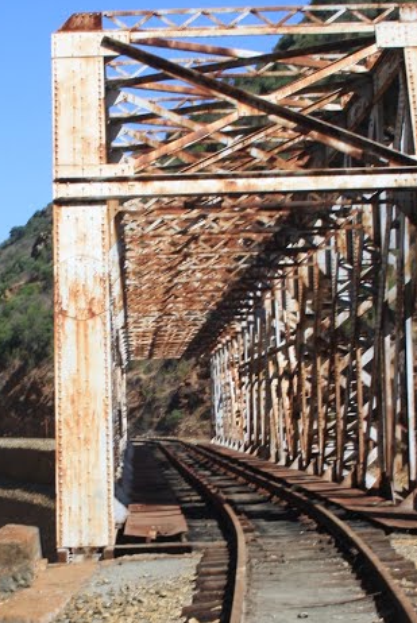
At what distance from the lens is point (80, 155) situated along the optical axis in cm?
1368

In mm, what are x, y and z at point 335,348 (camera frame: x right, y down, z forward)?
(2181, 655, 20565)

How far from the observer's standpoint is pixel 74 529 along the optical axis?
42.0 feet

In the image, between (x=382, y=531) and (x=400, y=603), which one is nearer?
(x=400, y=603)

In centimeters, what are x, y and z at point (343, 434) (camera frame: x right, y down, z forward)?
(221, 203, 1938)

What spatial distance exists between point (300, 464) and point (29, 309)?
1431 inches

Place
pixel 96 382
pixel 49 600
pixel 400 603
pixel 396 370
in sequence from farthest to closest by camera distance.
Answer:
pixel 396 370 > pixel 96 382 > pixel 49 600 > pixel 400 603

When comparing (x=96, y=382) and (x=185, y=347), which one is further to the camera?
(x=185, y=347)

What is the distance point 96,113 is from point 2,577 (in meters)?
5.45

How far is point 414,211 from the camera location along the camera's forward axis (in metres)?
14.1

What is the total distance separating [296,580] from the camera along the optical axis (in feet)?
34.4

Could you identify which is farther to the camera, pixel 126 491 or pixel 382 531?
pixel 126 491

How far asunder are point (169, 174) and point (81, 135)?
1.11 m

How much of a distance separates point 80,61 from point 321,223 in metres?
8.21

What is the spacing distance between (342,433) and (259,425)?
1447 centimetres

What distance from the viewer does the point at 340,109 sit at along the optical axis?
60.6ft

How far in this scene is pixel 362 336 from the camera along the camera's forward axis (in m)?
18.1

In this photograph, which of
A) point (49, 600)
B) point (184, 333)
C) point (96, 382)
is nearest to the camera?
point (49, 600)

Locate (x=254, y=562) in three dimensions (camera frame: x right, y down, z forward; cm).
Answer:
(47, 251, 1163)

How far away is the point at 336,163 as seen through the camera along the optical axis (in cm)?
2029

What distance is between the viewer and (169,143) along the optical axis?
48.3ft

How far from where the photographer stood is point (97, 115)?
1388 centimetres

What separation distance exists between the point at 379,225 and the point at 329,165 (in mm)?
3788
